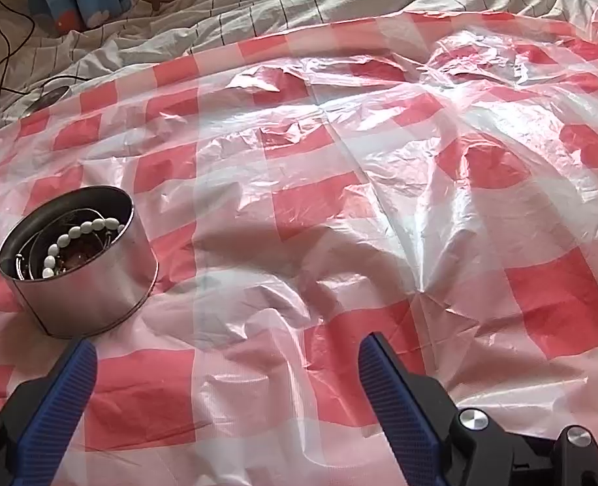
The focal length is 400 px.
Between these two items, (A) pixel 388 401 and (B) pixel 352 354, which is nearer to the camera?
(A) pixel 388 401

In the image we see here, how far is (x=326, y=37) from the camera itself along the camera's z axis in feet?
1.430

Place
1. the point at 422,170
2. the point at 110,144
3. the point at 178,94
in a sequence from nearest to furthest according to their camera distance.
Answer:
the point at 422,170, the point at 110,144, the point at 178,94

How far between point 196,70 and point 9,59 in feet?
1.740

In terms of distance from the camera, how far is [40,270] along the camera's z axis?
0.229 meters

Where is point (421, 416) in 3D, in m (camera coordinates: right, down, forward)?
(0.029, 0.039, 0.083)

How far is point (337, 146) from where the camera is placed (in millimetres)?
306

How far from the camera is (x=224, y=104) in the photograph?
0.392 meters

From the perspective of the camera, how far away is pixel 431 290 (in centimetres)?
19.0

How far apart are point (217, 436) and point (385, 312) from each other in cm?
9.5

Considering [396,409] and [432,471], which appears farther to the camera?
[396,409]

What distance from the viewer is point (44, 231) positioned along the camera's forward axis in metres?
0.238

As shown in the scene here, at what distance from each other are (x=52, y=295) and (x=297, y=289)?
13.5cm

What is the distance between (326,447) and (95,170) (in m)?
0.315

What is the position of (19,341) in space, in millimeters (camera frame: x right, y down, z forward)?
(-173, 64, 202)

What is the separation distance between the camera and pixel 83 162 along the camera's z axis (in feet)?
1.123

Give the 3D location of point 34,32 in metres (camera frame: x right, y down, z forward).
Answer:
(-0.566, -0.478, 0.661)

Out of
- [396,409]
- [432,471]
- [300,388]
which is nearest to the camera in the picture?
[432,471]

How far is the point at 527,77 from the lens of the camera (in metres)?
0.373

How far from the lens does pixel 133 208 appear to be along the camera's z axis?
22.8 cm

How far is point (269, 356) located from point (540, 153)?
8.98 inches

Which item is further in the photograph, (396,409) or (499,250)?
(499,250)

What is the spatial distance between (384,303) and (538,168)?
0.149m
